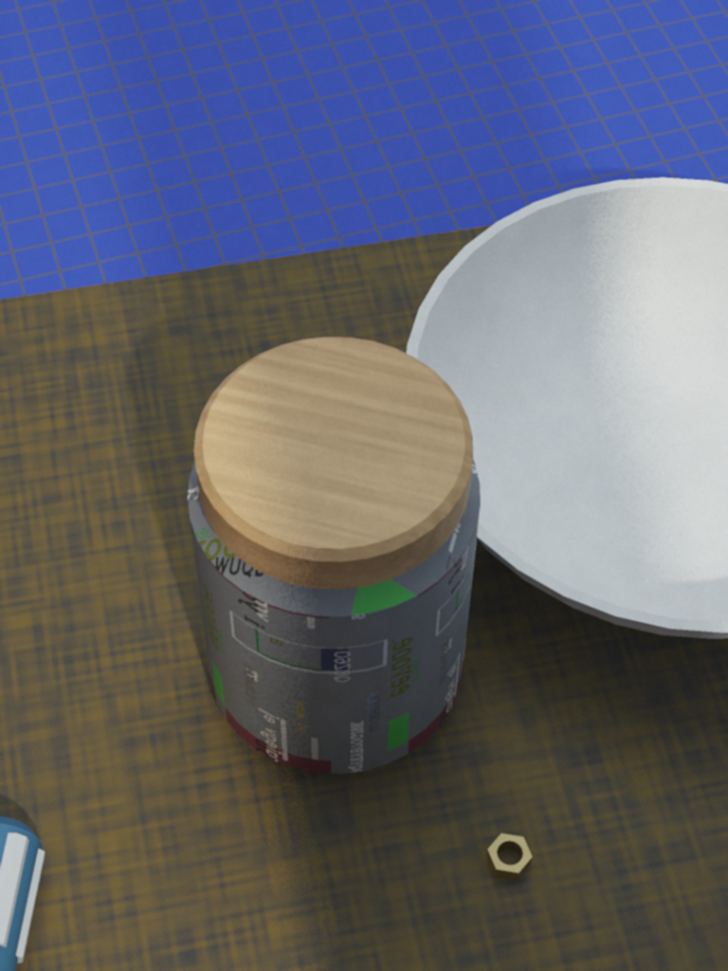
At what distance from the camera does pixel 702,612 appear, in centimeters?
Answer:
47.8 centimeters.
Which is the closer of the two, the jar located at 335,551 or the nut located at 515,846?
Answer:
The jar.
Of pixel 185,876 and pixel 245,53, which sits deeper in the scene?
Answer:
Pixel 245,53.
What is the depth value of pixel 692,531, in centimeters?
Answer:
50.3 centimeters.
